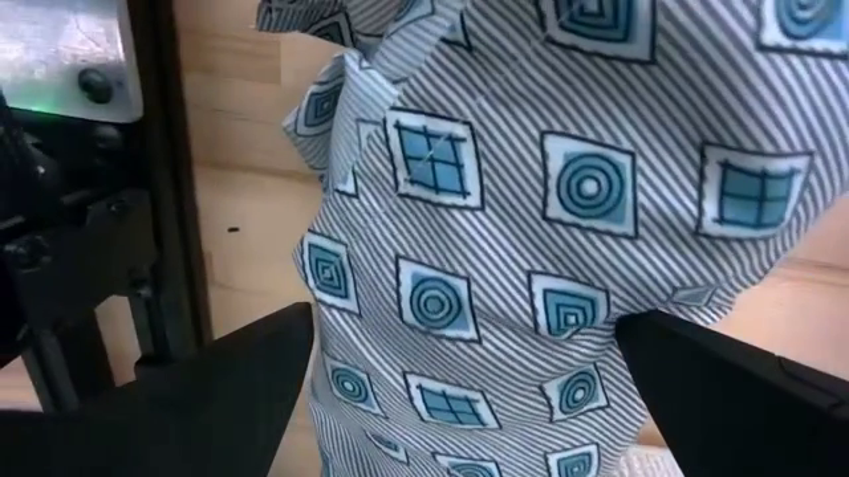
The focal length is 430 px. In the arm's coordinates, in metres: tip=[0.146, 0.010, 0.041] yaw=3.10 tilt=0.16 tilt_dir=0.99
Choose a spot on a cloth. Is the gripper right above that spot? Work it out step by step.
Cloth: pixel (576, 157)
Spot straight below the gripper: (468, 317)
Offset right in the image ≈ 0.018 m
Offset up in the image ≈ 0.047 m
Image right, in the arm's axes = (cos(yaw), sin(yaw)) = (cos(3.10), sin(3.10)) = (-0.999, 0.042)
Image up, in the arm's axes = (-sin(yaw), cos(yaw)) = (-0.042, -0.999)
Move = offset right * image right + offset up * image up = 0.018 * (-0.999, 0.042) + 0.047 * (-0.042, -0.999) = (-0.020, -0.046) m
New position = tip + move = (0.146, 0.010) + (-0.020, -0.046) = (0.126, -0.036) m
Distance to move = sqrt((-0.020)^2 + (-0.046)^2) = 0.050 m
Lined up (within 0.02 m)? 0.050 >= 0.02, so no
